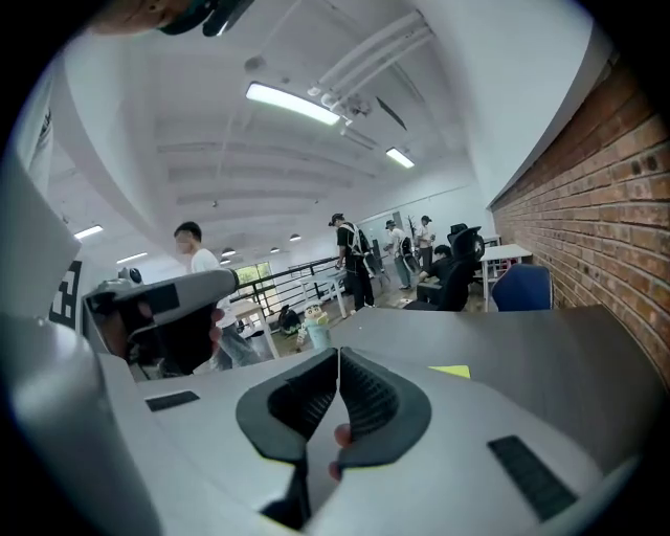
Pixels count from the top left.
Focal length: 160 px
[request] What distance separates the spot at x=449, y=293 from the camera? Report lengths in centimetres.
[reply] 78.1
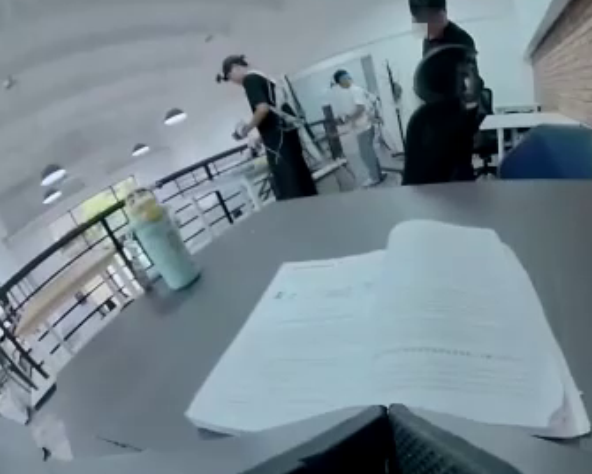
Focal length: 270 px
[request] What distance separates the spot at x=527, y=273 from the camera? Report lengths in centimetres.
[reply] 22.5
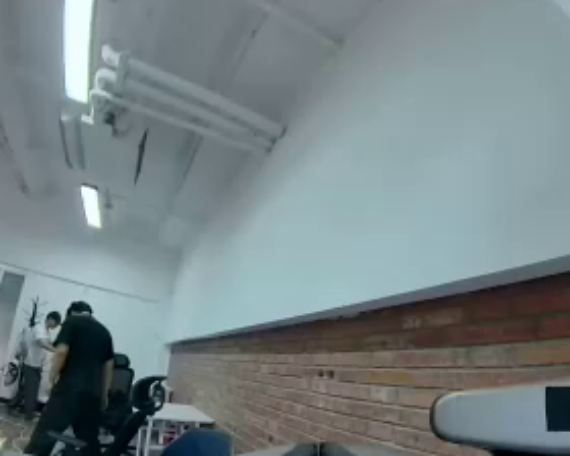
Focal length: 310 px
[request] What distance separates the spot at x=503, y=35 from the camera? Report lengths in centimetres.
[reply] 81.0
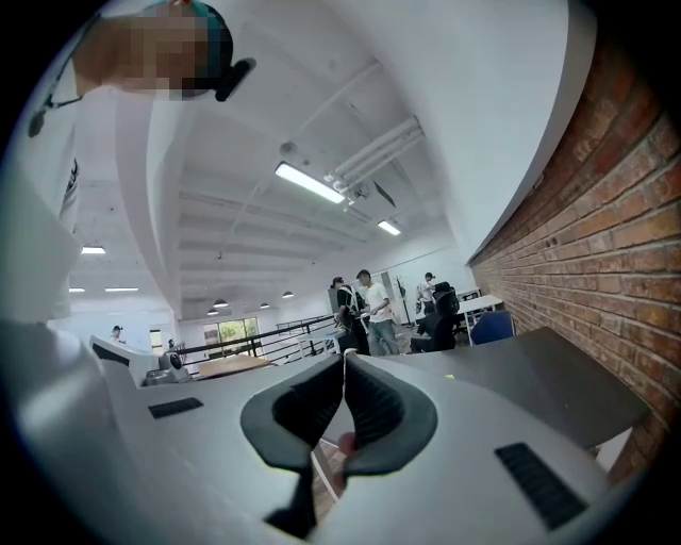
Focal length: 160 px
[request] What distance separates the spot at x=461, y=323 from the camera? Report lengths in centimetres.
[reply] 306.3
